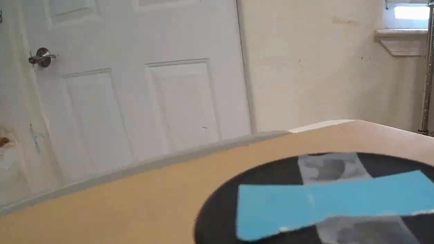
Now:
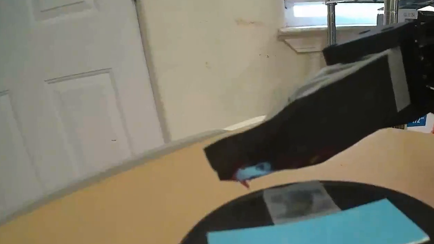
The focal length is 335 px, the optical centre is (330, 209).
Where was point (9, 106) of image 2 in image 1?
[109, 83]
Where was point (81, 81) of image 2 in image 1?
[179, 68]
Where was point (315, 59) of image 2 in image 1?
[411, 63]
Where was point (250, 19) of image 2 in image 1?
[347, 18]
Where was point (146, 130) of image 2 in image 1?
[235, 120]
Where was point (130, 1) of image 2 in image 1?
out of view
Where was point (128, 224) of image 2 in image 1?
[146, 224]
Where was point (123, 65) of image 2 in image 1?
[219, 57]
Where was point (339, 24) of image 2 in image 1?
out of view
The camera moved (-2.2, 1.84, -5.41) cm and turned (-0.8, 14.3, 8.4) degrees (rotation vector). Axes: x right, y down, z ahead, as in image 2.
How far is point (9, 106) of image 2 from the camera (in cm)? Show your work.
In image 1: (109, 83)
Lens distortion: too large to triangulate
Depth ≈ 88.0 cm
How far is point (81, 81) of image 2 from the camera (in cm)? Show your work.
In image 1: (179, 68)
Lens distortion: too large to triangulate
Depth ≈ 92.1 cm
